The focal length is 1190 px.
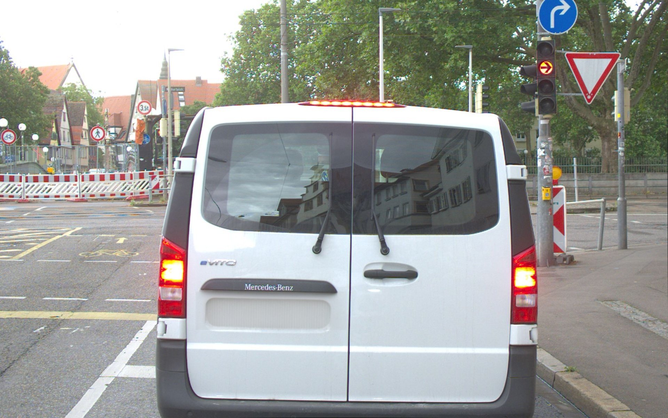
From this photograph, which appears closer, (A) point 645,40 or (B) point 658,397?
(B) point 658,397

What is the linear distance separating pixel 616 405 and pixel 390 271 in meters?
3.42

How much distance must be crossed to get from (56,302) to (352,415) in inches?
376

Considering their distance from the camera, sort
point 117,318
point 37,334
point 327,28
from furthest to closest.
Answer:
point 327,28, point 117,318, point 37,334

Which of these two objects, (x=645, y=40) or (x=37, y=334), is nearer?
(x=37, y=334)

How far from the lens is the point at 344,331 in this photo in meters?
5.18

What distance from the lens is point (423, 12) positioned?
42415 mm

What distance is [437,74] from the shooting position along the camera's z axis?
48.5 m

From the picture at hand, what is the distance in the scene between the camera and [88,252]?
22.0 metres

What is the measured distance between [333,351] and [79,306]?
9.23m

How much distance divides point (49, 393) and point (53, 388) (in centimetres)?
11

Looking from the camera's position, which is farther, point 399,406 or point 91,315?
point 91,315

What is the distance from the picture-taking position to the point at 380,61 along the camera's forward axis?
44143 mm

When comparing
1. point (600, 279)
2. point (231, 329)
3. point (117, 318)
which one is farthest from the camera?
point (600, 279)

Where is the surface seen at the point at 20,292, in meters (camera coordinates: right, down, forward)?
(-3.96, 1.10, 15.14)

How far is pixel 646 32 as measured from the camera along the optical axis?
49.3 metres

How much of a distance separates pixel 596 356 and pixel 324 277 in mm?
5608

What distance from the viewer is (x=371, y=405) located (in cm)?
515

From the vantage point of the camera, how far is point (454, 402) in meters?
5.18

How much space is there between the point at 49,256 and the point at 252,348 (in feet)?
53.7

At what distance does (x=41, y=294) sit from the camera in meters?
15.1

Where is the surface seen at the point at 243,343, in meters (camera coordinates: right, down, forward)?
(-0.39, 0.60, 5.18)

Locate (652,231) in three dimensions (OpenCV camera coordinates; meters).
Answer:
(7.75, 0.64, 28.82)
